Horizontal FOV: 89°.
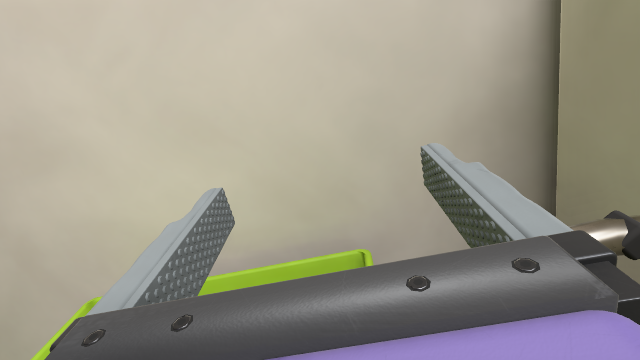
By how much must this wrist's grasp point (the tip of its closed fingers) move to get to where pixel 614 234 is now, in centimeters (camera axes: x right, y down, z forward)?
(16.2, 2.7, -0.2)

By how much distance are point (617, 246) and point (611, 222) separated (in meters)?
0.014

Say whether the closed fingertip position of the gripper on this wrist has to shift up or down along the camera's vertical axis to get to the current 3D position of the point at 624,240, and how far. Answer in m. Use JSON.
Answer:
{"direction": "down", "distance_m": 0.030}

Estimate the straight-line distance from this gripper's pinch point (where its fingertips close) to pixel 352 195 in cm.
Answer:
46.8

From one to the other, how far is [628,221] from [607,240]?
17 mm

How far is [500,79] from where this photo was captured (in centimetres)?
55.9

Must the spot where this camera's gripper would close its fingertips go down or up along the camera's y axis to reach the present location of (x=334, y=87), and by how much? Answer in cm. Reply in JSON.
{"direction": "up", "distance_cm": 16.4}

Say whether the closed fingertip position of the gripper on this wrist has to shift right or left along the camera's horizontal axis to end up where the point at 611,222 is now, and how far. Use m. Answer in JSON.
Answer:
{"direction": "right", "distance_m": 0.165}

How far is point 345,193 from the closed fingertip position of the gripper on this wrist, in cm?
46.5

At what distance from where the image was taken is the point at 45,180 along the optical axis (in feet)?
2.158

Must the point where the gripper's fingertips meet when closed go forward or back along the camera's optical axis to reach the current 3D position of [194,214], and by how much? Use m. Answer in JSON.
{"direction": "back", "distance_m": 0.031}

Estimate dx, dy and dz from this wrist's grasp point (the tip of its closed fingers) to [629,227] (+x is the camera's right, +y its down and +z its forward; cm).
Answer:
(17.1, 2.3, -0.2)

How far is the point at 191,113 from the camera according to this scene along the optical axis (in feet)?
1.961

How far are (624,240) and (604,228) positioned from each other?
0.034 feet

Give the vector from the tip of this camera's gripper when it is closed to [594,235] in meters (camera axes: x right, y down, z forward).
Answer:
(0.153, 0.028, 0.000)

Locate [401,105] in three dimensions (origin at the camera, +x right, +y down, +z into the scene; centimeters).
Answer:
(14.4, -13.1, 58.0)

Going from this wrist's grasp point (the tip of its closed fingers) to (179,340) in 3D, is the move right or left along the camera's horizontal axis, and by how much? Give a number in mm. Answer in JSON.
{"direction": "left", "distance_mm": 30}

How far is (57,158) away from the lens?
63.9 cm

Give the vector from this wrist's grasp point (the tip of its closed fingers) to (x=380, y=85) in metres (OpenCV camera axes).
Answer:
(0.103, -0.167, 0.383)

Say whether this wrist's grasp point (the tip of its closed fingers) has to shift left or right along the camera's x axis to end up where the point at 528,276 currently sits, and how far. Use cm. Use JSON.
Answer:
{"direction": "right", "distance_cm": 3.7}
